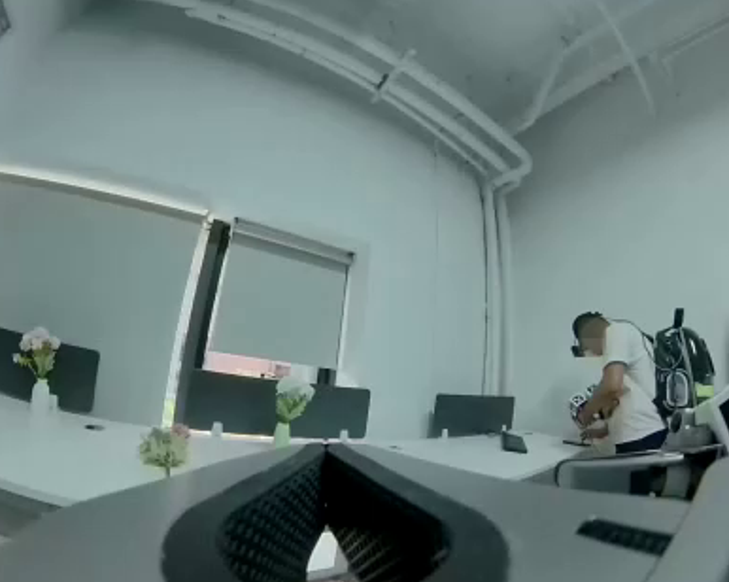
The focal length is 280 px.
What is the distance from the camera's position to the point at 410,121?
1990 mm

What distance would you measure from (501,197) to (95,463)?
9.387 feet

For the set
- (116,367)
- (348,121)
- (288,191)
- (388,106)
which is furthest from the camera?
(388,106)

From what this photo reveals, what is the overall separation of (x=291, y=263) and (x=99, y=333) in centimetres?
97.7

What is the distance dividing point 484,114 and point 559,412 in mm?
2059

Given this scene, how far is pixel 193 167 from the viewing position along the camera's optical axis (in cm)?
109.4

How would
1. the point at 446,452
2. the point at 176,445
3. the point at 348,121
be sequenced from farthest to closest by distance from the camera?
the point at 348,121 → the point at 446,452 → the point at 176,445

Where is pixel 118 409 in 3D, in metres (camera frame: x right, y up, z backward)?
(-0.996, -0.483, -0.849)

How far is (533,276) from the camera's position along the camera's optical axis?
2.112 meters

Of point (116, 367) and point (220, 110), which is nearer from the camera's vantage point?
point (116, 367)

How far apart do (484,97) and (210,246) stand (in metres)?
2.605

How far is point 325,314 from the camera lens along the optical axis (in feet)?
5.014

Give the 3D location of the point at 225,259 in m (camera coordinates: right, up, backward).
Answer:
(-0.670, 0.159, -1.280)

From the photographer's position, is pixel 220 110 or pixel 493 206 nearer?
pixel 220 110

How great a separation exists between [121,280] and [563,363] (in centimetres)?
262.9

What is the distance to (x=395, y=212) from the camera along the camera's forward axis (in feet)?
5.573

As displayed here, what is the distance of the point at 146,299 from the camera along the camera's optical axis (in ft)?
3.297

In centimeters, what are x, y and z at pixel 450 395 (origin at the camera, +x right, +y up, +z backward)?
(48.6, -57.3, -151.6)

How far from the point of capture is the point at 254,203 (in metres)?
1.225

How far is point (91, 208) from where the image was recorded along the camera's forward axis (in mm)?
916

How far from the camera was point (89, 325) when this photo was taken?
848mm

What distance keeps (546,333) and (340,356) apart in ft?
5.005

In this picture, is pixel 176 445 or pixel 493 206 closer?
pixel 176 445
